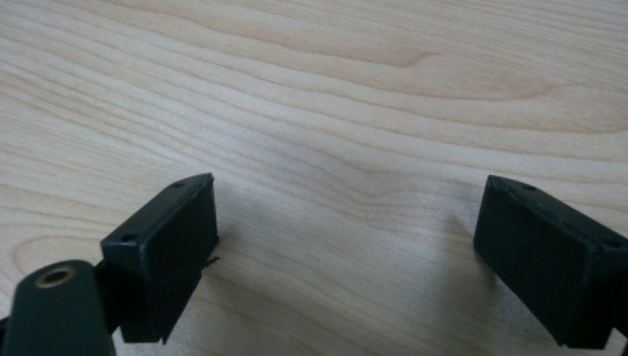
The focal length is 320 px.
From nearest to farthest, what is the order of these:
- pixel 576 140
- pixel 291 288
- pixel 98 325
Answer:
pixel 98 325, pixel 291 288, pixel 576 140

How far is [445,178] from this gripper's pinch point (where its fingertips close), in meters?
0.04

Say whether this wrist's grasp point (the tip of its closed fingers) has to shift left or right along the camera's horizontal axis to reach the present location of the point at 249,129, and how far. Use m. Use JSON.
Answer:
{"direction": "left", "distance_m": 0.033}

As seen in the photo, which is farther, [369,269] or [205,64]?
[205,64]

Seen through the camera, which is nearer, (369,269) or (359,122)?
(369,269)

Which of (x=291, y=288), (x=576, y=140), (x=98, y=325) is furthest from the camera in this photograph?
(x=576, y=140)

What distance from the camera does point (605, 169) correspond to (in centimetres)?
11.5

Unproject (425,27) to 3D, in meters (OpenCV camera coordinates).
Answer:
(0.053, -0.070, 0.150)

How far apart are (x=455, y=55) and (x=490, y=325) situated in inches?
4.29

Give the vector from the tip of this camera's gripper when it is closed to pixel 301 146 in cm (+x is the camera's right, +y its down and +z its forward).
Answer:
(-1.3, -1.8, 0.8)

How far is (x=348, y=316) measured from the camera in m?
0.09

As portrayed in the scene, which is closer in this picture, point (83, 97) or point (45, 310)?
point (45, 310)

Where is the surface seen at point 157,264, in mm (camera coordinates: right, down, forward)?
(-30, 17, 62)

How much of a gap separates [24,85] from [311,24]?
127mm

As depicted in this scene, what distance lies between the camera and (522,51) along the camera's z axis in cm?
14.3

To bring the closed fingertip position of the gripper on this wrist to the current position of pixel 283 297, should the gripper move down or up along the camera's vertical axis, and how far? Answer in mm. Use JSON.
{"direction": "down", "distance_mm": 29}

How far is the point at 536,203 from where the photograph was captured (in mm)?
71

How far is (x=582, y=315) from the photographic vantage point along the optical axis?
0.06 metres

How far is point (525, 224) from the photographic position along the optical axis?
73 mm

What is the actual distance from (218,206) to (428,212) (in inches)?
2.80

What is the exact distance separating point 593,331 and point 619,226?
66 millimetres

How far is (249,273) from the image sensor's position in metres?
0.10

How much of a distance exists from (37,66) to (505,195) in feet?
0.61

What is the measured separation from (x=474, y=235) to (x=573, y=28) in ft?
0.40

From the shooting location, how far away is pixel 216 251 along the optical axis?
0.10 meters

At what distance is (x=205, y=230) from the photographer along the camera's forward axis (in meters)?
0.08

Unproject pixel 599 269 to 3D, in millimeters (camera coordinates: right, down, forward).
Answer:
(52, 17, 58)
